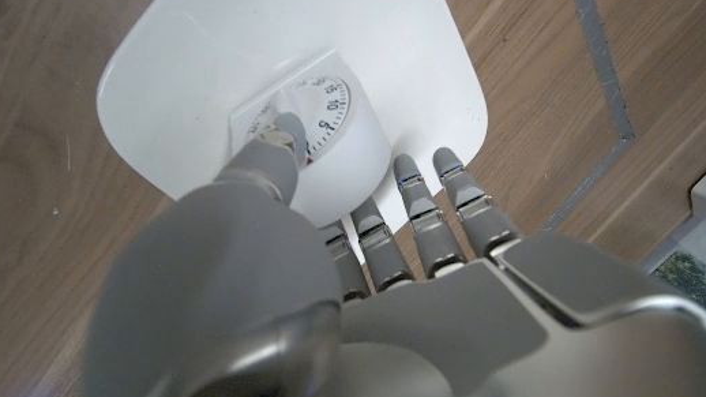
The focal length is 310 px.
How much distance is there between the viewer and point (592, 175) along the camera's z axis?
0.348 meters

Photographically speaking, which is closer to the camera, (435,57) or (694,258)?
(435,57)

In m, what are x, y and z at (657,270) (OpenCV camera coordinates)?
(0.513, 0.112, 0.477)

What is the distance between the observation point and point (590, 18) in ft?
0.852

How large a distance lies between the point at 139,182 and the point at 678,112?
557 millimetres

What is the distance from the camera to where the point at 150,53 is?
17.4cm

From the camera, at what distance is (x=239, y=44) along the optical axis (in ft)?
0.607

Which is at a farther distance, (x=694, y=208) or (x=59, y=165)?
(x=694, y=208)

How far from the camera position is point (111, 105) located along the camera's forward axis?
175 millimetres

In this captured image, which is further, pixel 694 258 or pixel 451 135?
pixel 694 258

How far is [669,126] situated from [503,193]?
0.243 meters

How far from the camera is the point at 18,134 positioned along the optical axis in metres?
0.187

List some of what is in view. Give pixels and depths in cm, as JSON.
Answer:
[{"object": "plate", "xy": [216, 27], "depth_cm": 17.9}]

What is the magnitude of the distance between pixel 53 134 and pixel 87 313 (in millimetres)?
127

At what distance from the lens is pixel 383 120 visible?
0.227m

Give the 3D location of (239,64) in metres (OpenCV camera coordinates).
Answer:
(-0.067, -0.073, 0.189)

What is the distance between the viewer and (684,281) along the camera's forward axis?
45.0 centimetres
